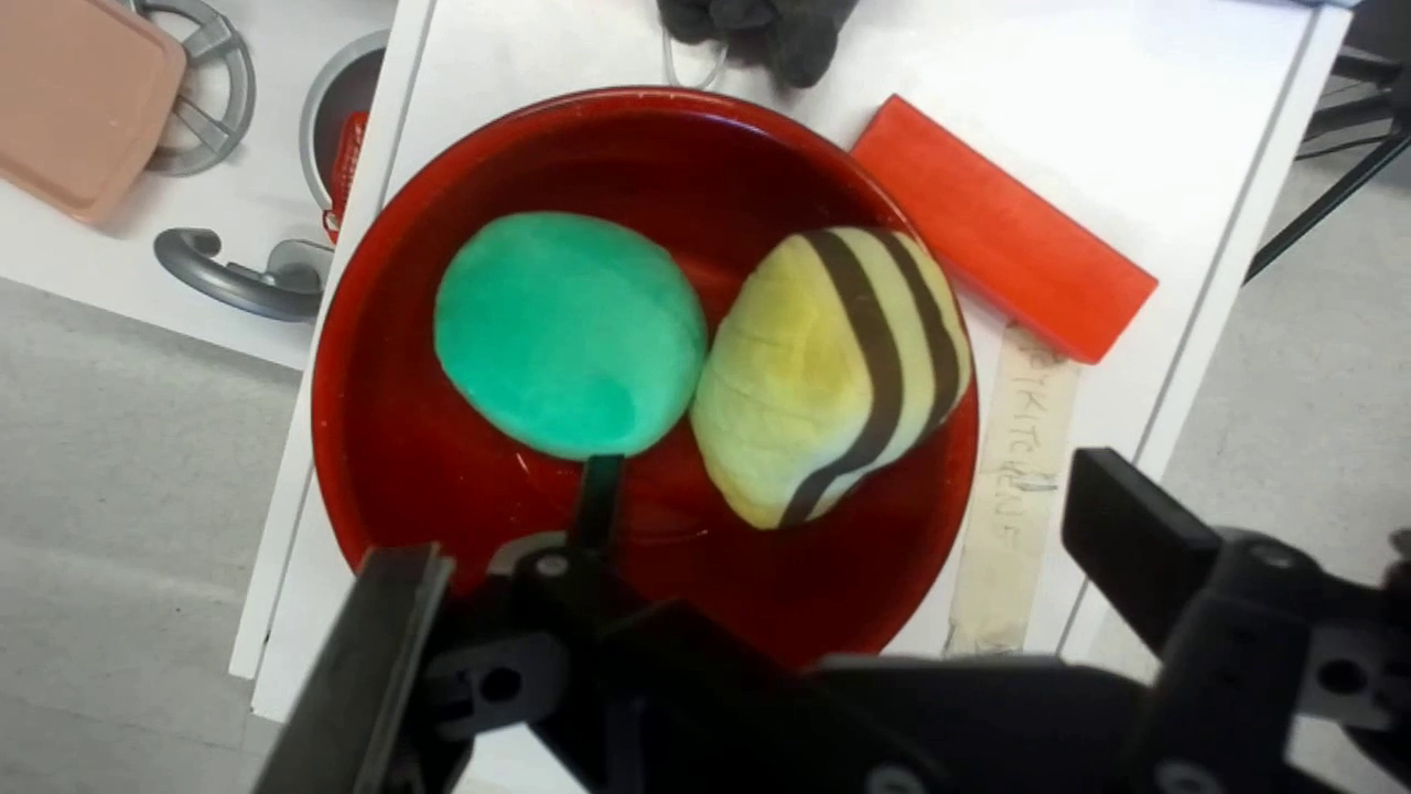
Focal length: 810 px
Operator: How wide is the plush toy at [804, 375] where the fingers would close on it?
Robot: Approximately 51 millimetres
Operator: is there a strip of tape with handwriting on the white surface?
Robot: Yes, there's a strip of tape with handwriting on it.
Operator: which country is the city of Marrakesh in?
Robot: Morocco
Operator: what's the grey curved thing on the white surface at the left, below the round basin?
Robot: a toy faucet
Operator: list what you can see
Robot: A red bowl holding a green rounded object and a yellow one with dark stripes, a red block, a strip of tape with writing, a grey faucet, a pinkish board, a grey spoked ring and black gripper parts.
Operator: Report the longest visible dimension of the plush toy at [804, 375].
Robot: Approximately 71 millimetres
